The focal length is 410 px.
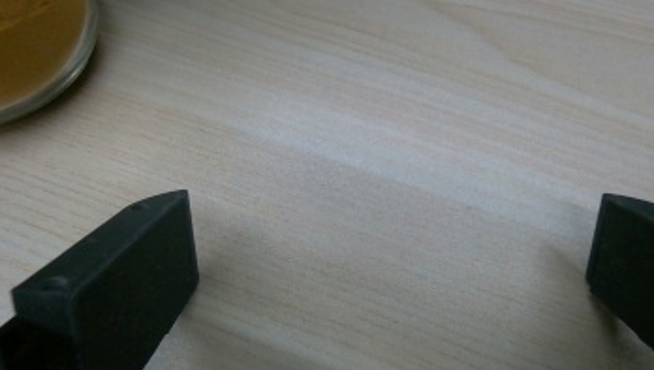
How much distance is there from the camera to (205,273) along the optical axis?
78 millimetres

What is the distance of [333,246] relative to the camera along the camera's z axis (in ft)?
0.26

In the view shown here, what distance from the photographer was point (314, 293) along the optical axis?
75 millimetres

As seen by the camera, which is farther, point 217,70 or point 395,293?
point 217,70

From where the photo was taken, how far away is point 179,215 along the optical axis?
0.06m

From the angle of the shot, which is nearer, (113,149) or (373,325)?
(373,325)

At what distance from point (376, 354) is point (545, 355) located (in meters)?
0.03

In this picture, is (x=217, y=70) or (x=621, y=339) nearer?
(x=621, y=339)

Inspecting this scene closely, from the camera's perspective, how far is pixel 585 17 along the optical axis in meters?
0.10

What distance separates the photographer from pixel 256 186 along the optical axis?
86mm

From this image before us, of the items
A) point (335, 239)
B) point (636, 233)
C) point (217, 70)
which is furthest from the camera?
point (217, 70)

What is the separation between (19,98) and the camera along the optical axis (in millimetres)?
91

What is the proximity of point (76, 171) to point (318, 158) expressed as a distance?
0.169 feet

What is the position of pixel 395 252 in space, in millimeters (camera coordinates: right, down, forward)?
(13, 13, 77)

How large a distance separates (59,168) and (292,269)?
5.6 centimetres

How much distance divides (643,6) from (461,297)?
0.326 feet

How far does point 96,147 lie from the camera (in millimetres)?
92

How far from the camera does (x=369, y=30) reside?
0.10 metres

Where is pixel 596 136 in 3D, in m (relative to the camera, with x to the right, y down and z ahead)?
(0.060, -0.011, 0.087)

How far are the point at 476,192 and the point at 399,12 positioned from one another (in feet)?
0.18

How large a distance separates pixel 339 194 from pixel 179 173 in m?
0.03

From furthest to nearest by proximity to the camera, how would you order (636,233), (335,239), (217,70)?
(217,70)
(335,239)
(636,233)

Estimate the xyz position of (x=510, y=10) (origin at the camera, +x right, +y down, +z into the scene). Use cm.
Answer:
(5.0, -4.8, 10.7)
